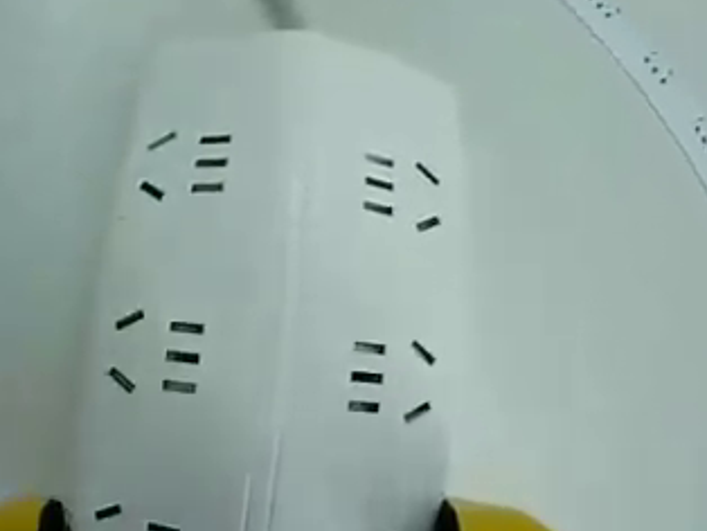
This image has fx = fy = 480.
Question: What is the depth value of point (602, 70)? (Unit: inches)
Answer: I'd estimate 7.3 inches.

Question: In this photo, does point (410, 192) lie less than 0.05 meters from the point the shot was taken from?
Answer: no

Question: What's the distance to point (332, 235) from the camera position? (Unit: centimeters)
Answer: Estimated at 11.5 centimeters.

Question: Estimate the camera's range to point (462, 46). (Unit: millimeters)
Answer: Roughly 167 millimeters.

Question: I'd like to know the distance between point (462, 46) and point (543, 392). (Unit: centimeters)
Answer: 12.6 centimeters or so.

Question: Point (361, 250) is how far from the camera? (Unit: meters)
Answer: Close to 0.117 meters.

